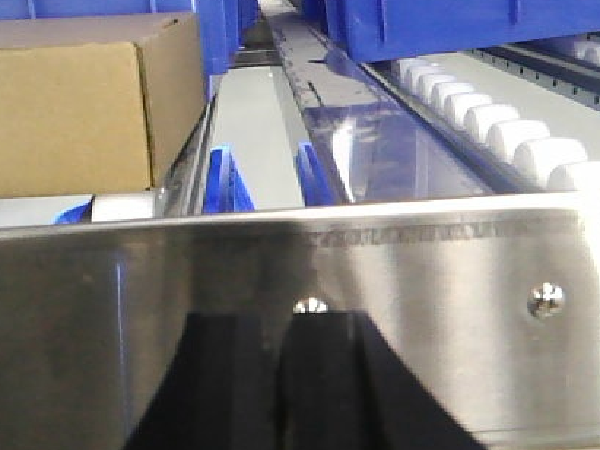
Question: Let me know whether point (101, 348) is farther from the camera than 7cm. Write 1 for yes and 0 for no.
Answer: 1

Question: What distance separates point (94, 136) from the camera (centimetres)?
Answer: 25.4cm

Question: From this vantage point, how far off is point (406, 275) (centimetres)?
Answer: 18.2cm

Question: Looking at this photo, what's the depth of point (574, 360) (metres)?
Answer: 0.190m

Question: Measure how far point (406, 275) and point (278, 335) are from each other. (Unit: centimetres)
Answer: 3.5cm

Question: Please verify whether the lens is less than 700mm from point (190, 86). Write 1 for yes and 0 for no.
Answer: 1

